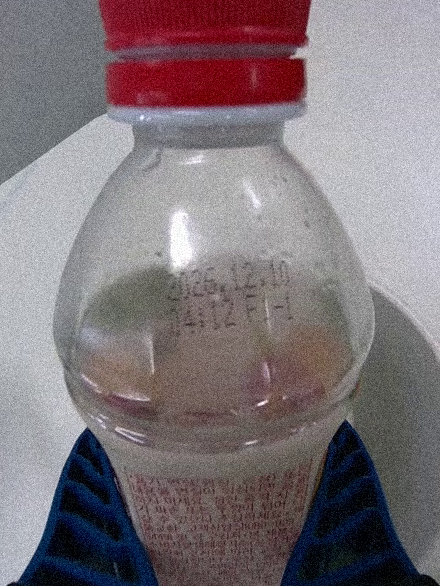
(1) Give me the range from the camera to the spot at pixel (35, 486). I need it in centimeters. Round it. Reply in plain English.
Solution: I'd estimate 44 centimetres.
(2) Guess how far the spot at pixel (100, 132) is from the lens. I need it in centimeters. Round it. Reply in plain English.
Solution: 68 centimetres from the camera.
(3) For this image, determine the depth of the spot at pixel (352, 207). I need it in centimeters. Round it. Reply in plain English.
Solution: That's 51 centimetres.
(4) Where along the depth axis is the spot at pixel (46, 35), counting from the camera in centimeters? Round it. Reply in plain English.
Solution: That's 70 centimetres.
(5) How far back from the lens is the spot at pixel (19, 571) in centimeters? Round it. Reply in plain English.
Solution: 41 centimetres, roughly.
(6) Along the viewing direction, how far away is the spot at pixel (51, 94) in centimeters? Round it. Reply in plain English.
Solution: About 74 centimetres.
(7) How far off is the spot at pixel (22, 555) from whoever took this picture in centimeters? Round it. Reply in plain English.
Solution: That's 41 centimetres.
